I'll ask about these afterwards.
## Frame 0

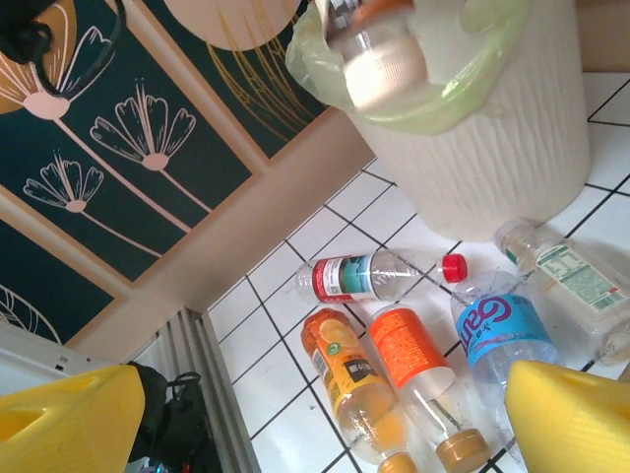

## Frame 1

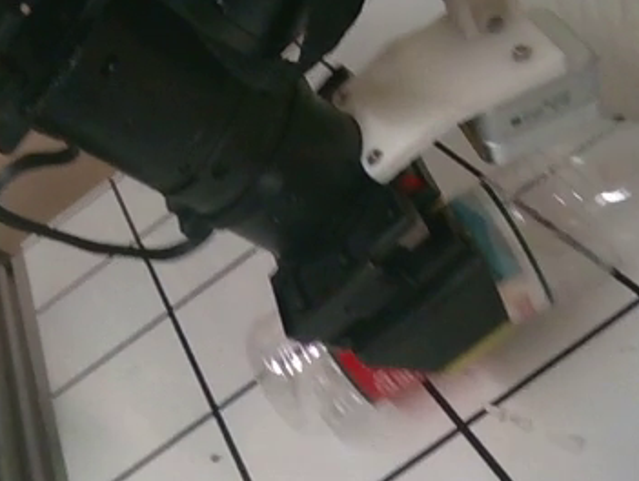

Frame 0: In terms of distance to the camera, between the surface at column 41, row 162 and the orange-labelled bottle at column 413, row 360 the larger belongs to the surface at column 41, row 162.
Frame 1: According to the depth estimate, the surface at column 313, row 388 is 0.368 m from the camera.
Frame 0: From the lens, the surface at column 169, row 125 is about 0.663 m away.
